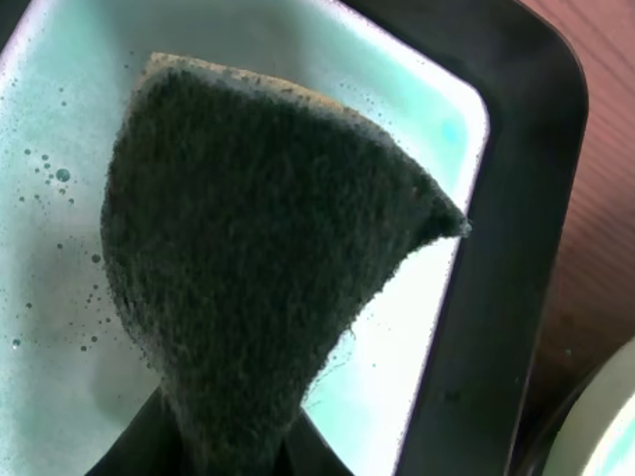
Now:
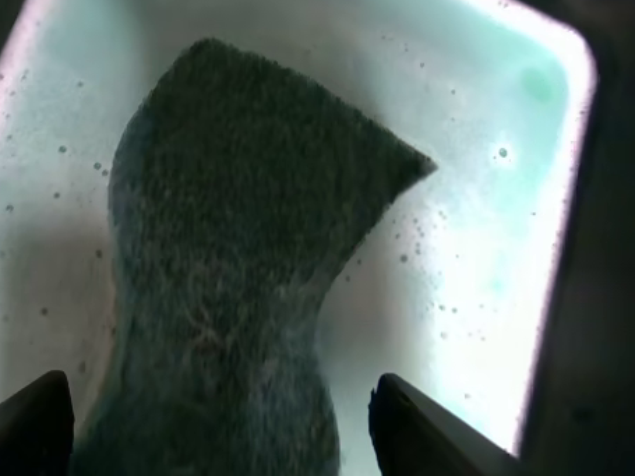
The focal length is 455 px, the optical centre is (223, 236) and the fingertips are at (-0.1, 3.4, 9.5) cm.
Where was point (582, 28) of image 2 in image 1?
[479, 87]
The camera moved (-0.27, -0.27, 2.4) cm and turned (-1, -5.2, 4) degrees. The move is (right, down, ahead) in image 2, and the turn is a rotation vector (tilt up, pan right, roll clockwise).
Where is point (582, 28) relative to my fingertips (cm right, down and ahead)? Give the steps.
Same point in image 1: (479, 87)
Lens distortion: small
Corrected for the turn = (479, 87) rotated by (1, 5.2, -4) degrees = (526, 49)
Parallax in x = 526 - 582 = -56 px
Pixels from centre = 526 - 223 = 303 px
Depth = (focal length * move right - pixels from centre * move ahead) / parallax = (455 * (-0.27) - 303 * 2.4) / (-56) = (-122.85 - 727.2) / (-56) = -850.05 / (-56) = 15.2 cm
Right of the camera: about 12.2 cm
Down from the camera: about -7.1 cm
Offset = (right, down, depth) - fingertips = (12.2, -7.1, 15.2) - (-0.1, 3.4, 9.5) = (12.3, -10.5, 5.7) cm
Would closing now pinch that exact spot? no
